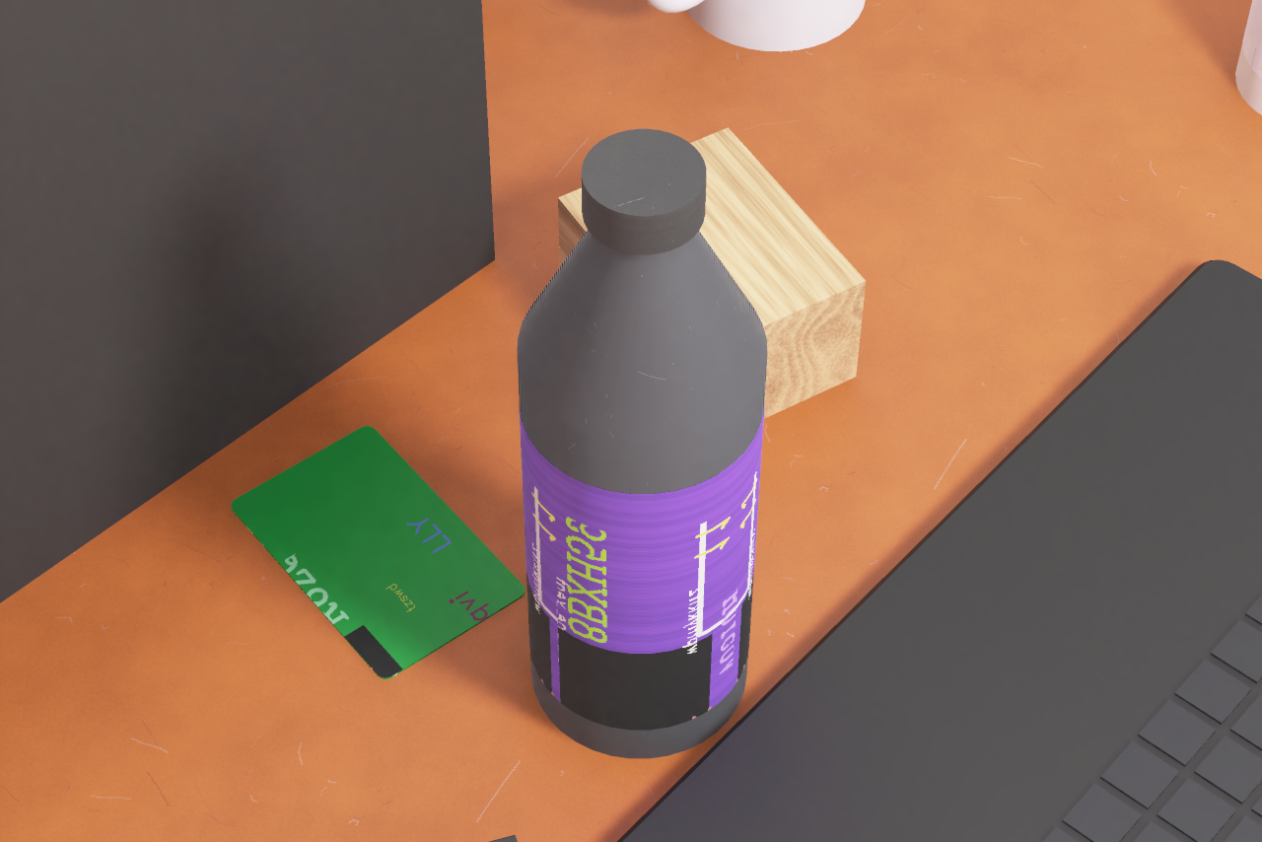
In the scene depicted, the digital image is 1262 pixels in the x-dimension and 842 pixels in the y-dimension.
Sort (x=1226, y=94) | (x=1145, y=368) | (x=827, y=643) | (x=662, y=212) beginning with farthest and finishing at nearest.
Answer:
(x=1226, y=94) → (x=1145, y=368) → (x=827, y=643) → (x=662, y=212)

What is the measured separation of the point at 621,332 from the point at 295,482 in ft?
0.71

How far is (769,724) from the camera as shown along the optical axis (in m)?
0.75

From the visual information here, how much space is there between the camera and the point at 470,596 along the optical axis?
0.80m

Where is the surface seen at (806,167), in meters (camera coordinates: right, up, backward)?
(0.062, 0.089, -0.921)

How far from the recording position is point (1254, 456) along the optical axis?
820 mm

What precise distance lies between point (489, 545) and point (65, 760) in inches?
5.67

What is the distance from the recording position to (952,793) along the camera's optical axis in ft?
2.42

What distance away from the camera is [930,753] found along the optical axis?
74.8cm

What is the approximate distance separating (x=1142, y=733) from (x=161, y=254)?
315mm

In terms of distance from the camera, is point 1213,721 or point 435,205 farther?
point 435,205

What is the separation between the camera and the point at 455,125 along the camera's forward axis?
831mm

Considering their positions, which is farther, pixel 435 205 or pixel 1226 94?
pixel 1226 94

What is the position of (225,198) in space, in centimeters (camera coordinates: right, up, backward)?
(-11.9, 6.5, -76.7)

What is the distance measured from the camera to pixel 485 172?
857 mm

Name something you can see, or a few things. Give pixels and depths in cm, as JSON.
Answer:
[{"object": "card", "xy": [378, 551], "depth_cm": 80.8}]

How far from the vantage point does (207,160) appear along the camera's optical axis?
75.1 centimetres

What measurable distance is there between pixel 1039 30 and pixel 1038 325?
150 mm
